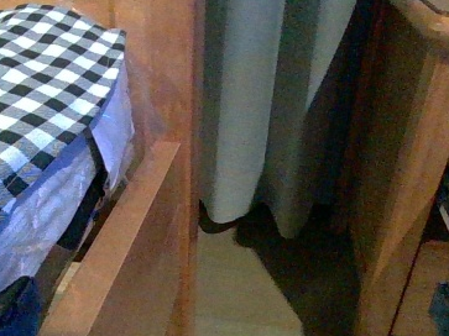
The left-right offset of the nightstand at (x=412, y=151) with respect to the end effector is 0.206 m to the right.
The remaining forward travel before the fingers are even with the nightstand at (x=412, y=151) is 0.351 m.
